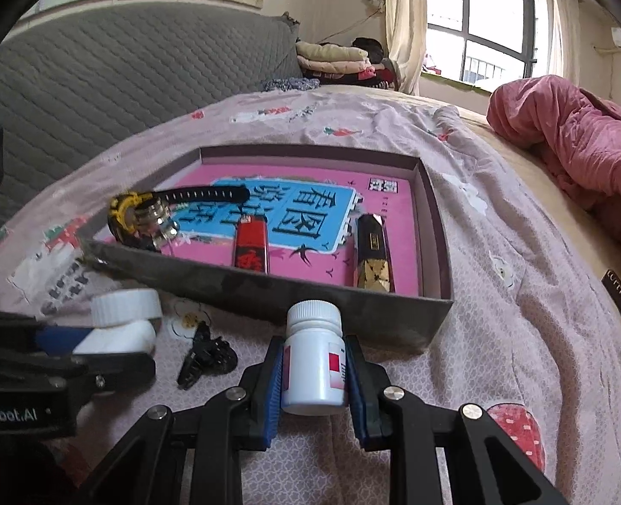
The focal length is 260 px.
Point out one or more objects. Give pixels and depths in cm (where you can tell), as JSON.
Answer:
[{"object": "small white pill bottle", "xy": [313, 361], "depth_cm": 9.2}, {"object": "black hair clip", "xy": [207, 356], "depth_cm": 12.4}, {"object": "grey quilted headboard", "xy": [126, 71]}, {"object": "window", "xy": [480, 36]}, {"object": "rolled red quilt", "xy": [582, 147]}, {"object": "bed sheet", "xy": [509, 318], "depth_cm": 13.9}]

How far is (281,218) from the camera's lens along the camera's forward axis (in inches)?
8.66

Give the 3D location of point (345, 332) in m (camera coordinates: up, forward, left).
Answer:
(-0.042, 0.134, -0.019)

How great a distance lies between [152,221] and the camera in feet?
0.608

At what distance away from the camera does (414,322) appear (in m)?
0.116

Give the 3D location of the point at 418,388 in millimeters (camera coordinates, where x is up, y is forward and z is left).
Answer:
(-66, 109, -54)

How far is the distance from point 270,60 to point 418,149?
1323mm

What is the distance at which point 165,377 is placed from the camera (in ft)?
0.391

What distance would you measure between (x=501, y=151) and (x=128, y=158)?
0.891 meters

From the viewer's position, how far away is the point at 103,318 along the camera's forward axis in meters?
0.107

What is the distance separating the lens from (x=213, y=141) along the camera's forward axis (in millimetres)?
454

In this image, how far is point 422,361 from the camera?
12.2 cm

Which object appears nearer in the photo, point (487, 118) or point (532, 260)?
point (532, 260)

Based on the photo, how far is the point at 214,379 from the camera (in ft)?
0.395

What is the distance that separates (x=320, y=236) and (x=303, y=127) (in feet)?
1.222

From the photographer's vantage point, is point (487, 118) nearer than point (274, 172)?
No

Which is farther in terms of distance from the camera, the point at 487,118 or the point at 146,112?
the point at 487,118

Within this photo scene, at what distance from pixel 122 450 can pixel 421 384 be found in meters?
0.129
